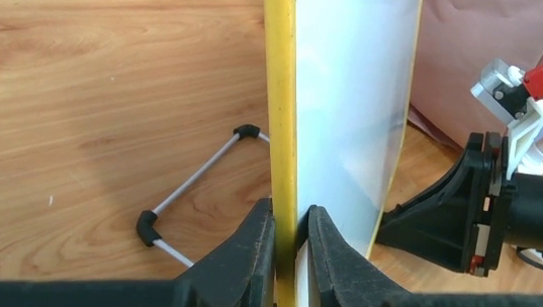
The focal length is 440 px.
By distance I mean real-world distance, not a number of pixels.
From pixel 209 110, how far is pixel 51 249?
17.9cm

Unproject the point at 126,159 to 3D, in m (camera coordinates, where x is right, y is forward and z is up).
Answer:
(-0.105, 0.325, -0.004)

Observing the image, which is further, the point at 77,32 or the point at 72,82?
the point at 77,32

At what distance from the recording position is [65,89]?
1.107 ft

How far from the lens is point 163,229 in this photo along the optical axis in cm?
30.3

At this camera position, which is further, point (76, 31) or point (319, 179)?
point (76, 31)

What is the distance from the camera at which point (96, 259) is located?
27.1 cm

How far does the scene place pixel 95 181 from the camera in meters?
0.302

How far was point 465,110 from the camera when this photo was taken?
18.58 inches

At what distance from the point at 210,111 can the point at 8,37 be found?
164mm

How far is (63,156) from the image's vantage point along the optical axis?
303mm

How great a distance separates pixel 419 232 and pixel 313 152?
255 mm

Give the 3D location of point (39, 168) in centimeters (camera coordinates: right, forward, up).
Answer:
(-15.0, 29.1, -1.0)

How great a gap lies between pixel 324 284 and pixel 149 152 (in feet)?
0.909

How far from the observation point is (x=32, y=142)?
299mm

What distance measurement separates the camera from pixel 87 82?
1.155ft

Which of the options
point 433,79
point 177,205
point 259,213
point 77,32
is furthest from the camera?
point 433,79
